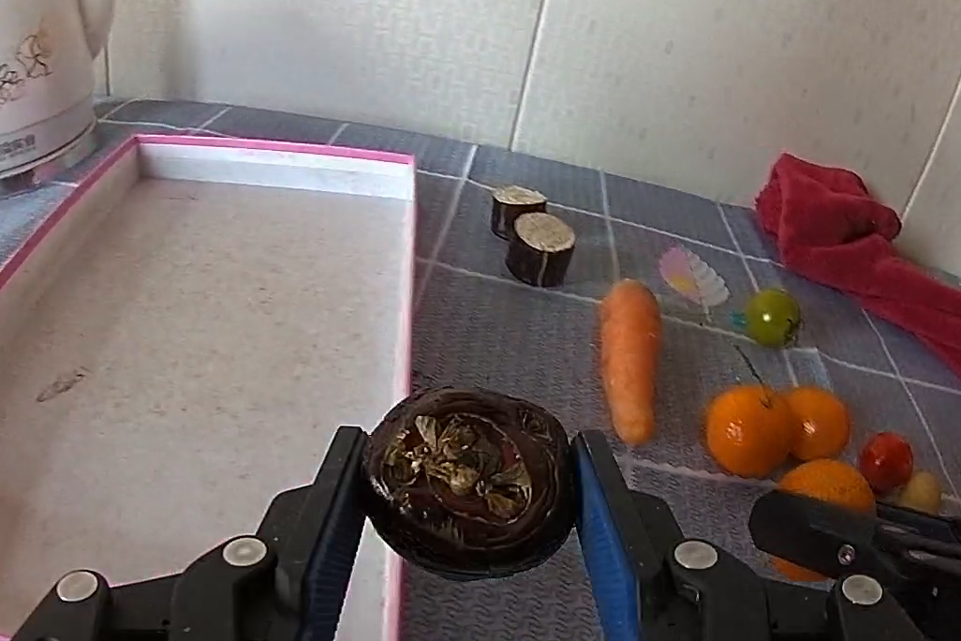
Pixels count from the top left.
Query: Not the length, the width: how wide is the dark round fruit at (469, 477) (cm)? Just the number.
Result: 4.0
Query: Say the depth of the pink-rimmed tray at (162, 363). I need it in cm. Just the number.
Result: 21.4
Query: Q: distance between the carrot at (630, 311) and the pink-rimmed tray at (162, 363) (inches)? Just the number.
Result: 8.2
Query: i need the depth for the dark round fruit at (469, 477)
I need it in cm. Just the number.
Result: 10.1
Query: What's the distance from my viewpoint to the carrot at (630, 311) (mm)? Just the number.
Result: 259
